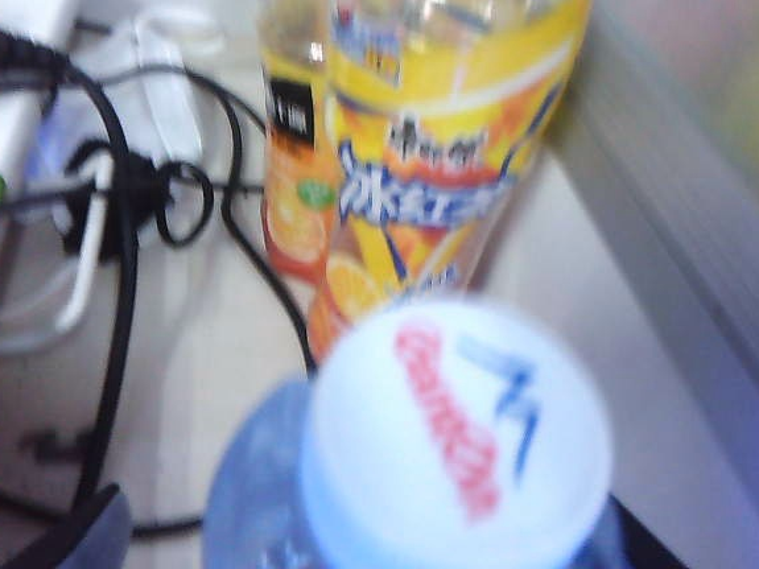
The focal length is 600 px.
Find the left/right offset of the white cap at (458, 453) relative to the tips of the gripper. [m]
Around 0.014 m to the right.
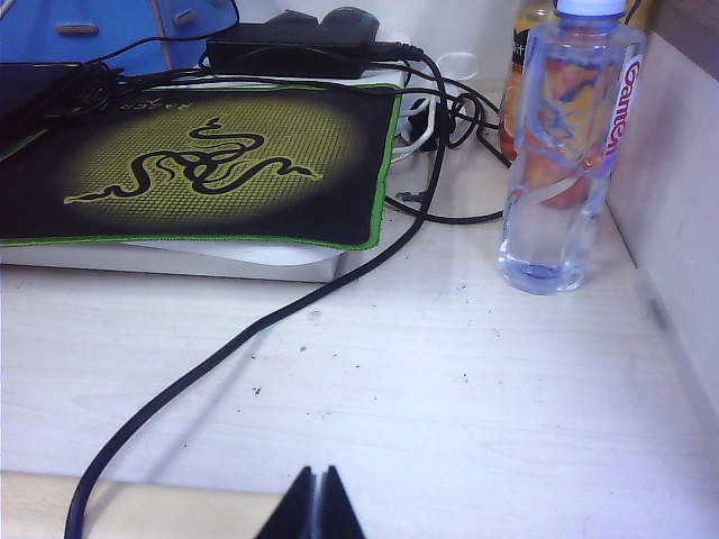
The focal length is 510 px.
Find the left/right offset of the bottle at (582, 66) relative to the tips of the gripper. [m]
Around 0.111 m to the right.
